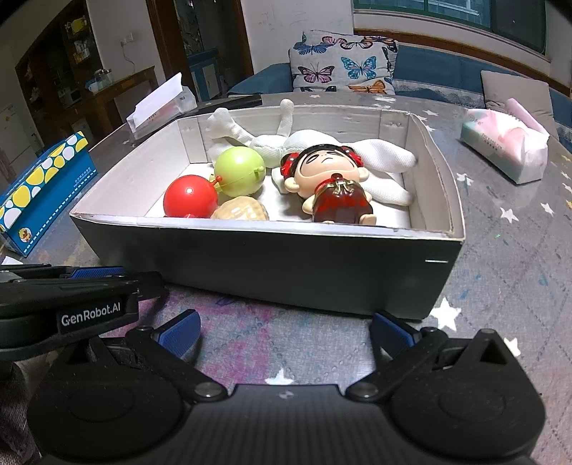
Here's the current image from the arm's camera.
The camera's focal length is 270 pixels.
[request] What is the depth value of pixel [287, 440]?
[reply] 4.0 cm from the camera.
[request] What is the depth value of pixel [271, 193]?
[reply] 26.0 cm from the camera.
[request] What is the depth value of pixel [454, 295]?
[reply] 16.3 cm from the camera.
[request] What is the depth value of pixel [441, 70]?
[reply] 124.4 cm from the camera.
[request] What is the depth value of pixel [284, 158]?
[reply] 23.1 cm from the camera.
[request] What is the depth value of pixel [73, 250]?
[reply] 25.8 cm from the camera.
